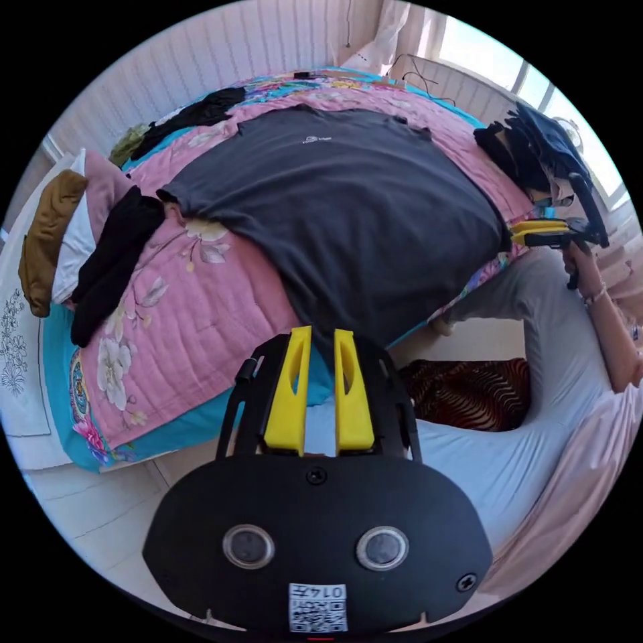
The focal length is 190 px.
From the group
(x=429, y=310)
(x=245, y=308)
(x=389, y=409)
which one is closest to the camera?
(x=389, y=409)

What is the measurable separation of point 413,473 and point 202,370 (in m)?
0.23

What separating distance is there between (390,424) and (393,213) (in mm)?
255

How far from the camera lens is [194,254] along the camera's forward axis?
0.694 ft

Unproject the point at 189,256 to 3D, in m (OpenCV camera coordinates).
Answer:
(-0.187, -0.098, 0.211)

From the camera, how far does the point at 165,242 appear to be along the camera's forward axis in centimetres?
21.1

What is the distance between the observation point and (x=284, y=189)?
0.22 m

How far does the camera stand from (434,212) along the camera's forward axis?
0.737 ft

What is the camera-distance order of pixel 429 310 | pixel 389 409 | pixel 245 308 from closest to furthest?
pixel 389 409
pixel 245 308
pixel 429 310

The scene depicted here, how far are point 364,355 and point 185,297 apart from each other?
0.766 feet

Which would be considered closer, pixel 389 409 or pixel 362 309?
pixel 389 409

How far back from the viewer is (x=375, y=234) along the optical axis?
0.22 m

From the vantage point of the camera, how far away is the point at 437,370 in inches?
18.02

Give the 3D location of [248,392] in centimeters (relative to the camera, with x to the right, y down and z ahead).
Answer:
(-3.3, 2.8, 7.5)

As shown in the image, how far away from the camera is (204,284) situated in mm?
207

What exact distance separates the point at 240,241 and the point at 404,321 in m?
0.25

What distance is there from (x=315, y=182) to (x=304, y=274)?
0.15 metres

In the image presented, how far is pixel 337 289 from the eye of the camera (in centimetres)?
21.6

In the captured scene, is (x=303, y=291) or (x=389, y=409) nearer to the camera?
(x=389, y=409)

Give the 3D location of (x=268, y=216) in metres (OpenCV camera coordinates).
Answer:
(-0.075, -0.148, 0.219)

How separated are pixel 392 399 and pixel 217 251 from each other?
25.6 cm

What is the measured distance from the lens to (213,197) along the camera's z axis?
0.22 meters

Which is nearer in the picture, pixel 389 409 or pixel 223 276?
pixel 389 409
